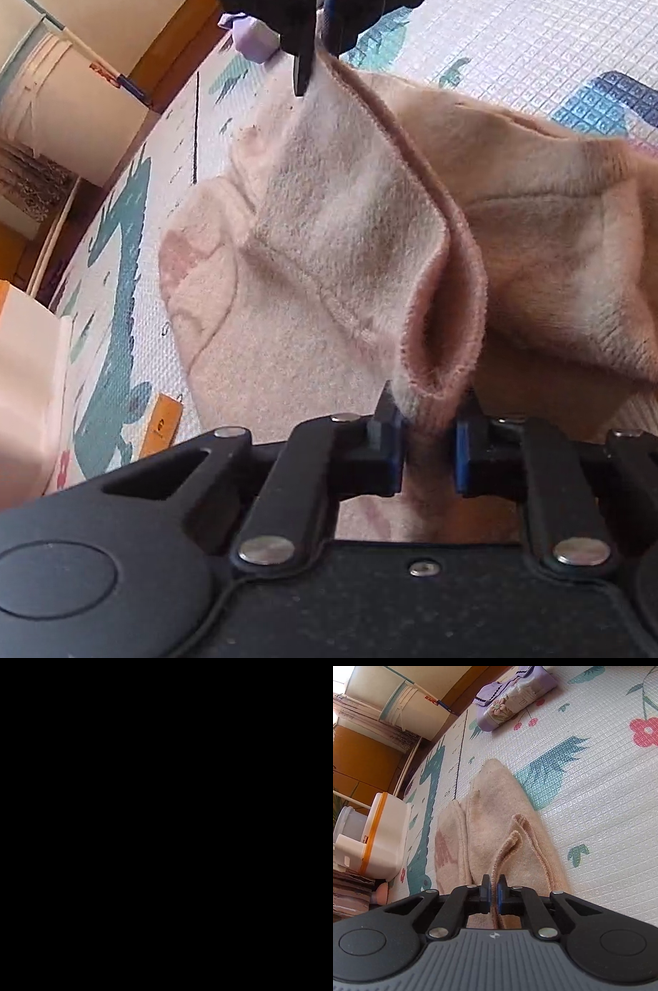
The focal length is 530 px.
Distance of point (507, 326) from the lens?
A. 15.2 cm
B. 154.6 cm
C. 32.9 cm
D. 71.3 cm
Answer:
A
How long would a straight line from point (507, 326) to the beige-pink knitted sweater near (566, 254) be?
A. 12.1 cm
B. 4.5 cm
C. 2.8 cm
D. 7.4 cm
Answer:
C
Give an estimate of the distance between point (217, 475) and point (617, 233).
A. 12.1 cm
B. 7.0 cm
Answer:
A
